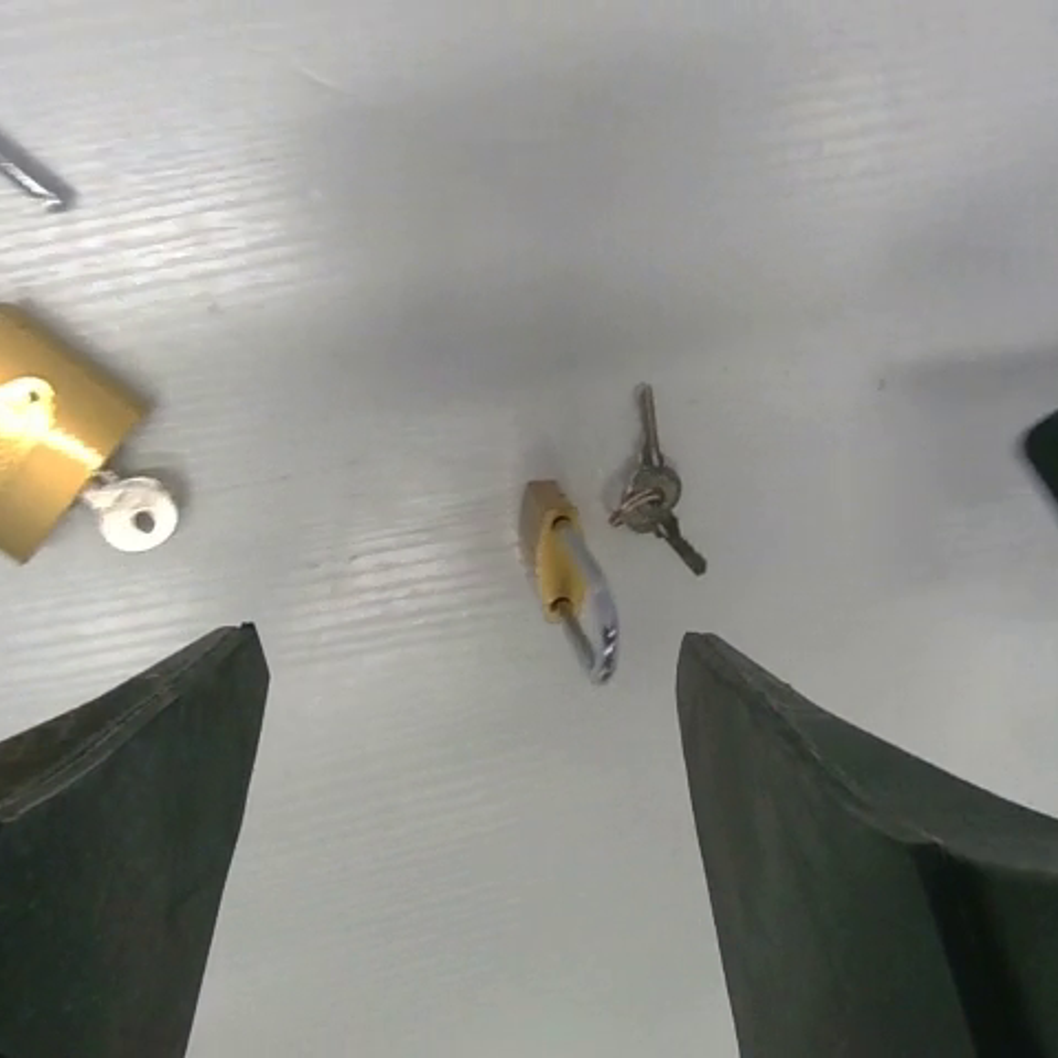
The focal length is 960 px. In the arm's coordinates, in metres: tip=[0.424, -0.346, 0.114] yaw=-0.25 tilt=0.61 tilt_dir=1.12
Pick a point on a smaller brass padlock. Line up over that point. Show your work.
Smaller brass padlock: pixel (554, 547)
Going straight down, the gripper lands at: (432, 486)
Error right in the picture ≈ 0.027 m
Error up in the picture ≈ -0.011 m
Picture right, in the arm's axes = (cos(yaw), sin(yaw)) = (cos(-0.25), sin(-0.25)) = (0.969, -0.247)
Picture up, in the arm's axes = (-sin(yaw), cos(yaw)) = (0.247, 0.969)
Move = error right · picture right + error up · picture up = 0.027 · (0.969, -0.247) + (-0.011) · (0.247, 0.969) = (0.023, -0.017) m
Target = tip + move = (0.424, -0.346) + (0.023, -0.017) = (0.447, -0.363) m
Length of the move = √(0.023² + (-0.017)²) = 0.029 m
Lined up already (within 0.02 m)? 0.029 ≥ 0.02, so no
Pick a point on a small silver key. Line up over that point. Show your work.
Small silver key: pixel (133, 519)
Going straight down, the gripper lands at: (432, 486)
Error right in the picture ≈ -0.073 m
Error up in the picture ≈ -0.004 m
Picture right, in the arm's axes = (cos(yaw), sin(yaw)) = (cos(-0.25), sin(-0.25)) = (0.969, -0.247)
Picture up, in the arm's axes = (-sin(yaw), cos(yaw)) = (0.247, 0.969)
Move = error right · picture right + error up · picture up = -0.073 · (0.969, -0.247) + (-0.004) · (0.247, 0.969) = (-0.072, 0.014) m
Target = tip + move = (0.424, -0.346) + (-0.072, 0.014) = (0.352, -0.332) m
Length of the move = √((-0.072)² + 0.014²) = 0.073 m
Lined up already (within 0.02 m)? 0.073 ≥ 0.02, so no
